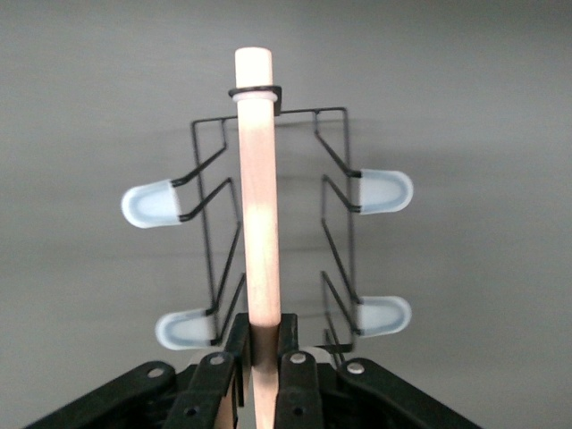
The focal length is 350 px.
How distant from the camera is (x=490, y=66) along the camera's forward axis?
360 millimetres

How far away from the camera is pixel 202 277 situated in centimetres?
42.2

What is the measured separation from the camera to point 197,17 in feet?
1.099

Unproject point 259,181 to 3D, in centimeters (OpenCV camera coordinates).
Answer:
(-1.1, -1.4, 13.4)

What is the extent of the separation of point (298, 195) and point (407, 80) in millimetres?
167

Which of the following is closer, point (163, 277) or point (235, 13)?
point (235, 13)

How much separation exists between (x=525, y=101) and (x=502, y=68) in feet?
0.150

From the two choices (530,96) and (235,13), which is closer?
(235,13)

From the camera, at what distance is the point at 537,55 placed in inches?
14.11

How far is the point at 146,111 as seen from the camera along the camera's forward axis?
360 millimetres

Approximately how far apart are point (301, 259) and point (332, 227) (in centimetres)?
5.4

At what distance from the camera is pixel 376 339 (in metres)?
0.461

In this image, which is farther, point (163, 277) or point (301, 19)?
point (163, 277)

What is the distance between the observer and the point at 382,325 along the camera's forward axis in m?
0.160

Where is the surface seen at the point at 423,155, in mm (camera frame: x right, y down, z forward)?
(150, -70, 387)

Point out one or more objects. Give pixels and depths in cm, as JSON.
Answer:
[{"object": "rod", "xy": [259, 206], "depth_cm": 13.5}]

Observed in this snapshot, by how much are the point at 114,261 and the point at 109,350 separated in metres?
0.131

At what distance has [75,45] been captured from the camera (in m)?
0.339
